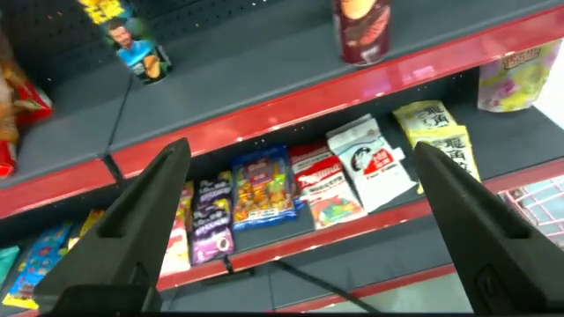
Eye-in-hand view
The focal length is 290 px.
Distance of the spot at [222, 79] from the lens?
17.7 inches

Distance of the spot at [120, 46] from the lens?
17.8 inches

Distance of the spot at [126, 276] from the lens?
2.9 inches

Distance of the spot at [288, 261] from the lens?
42.4 inches

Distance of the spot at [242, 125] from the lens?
15.5 inches

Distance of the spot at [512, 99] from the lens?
29.1 inches

